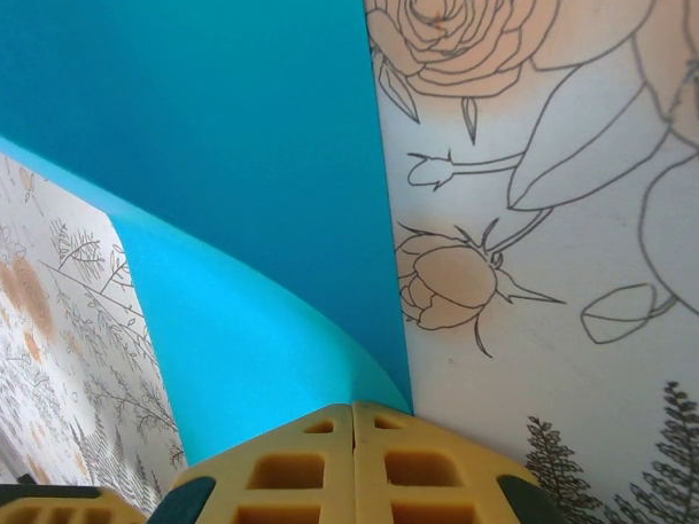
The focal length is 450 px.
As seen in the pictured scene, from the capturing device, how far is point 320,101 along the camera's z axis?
2.71 inches

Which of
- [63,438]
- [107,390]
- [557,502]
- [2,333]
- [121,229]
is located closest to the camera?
[557,502]

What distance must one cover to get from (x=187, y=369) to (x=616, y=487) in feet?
0.37

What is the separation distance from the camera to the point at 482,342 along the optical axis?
6.9 centimetres

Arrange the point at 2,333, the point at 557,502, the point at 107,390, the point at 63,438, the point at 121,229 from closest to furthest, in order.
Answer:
the point at 557,502 < the point at 121,229 < the point at 107,390 < the point at 63,438 < the point at 2,333

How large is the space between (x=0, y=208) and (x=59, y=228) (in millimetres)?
75

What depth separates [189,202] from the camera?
75 millimetres

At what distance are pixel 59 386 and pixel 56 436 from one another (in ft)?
0.25

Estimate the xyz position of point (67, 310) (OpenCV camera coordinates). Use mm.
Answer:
(-126, 21, 201)

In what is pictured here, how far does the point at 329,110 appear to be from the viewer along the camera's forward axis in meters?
0.07

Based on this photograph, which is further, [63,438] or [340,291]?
[63,438]

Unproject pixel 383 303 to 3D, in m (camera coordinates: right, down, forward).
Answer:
(0.006, 0.007, 0.076)

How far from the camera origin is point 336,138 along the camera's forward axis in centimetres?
7.0

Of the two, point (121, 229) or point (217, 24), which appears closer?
point (217, 24)

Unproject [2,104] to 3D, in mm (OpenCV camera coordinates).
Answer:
(-52, -24, 68)

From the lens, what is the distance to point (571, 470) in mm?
66

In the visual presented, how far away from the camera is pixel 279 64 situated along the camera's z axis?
6.9 centimetres

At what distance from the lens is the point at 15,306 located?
267 millimetres

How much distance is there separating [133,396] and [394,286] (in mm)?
148

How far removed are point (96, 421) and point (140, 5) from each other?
219 mm

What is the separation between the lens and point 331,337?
0.276 ft

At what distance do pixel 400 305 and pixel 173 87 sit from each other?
0.168 feet

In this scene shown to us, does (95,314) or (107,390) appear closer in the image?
(95,314)
